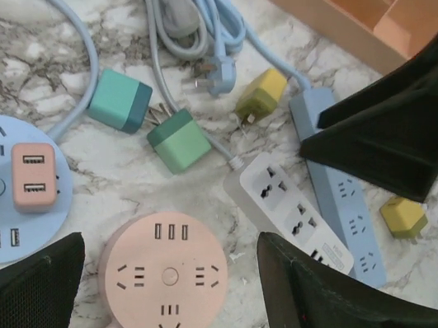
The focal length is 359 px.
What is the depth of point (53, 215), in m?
0.265
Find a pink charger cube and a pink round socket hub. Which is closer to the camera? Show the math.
Pink charger cube: pixel (33, 175), depth ≈ 22.1 cm
Pink round socket hub: pixel (165, 278), depth ≈ 29.3 cm
Compare the depths: 22.1 < 29.3
Answer: pink charger cube
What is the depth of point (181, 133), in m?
0.320
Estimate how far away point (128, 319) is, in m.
0.276
